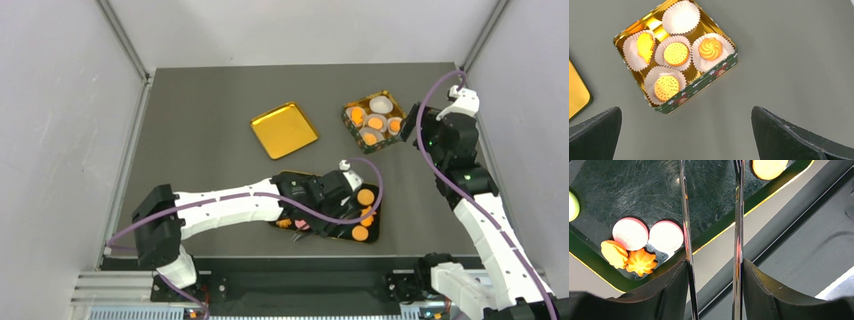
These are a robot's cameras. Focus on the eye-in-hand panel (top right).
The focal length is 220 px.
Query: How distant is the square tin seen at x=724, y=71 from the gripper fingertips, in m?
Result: 0.245 m
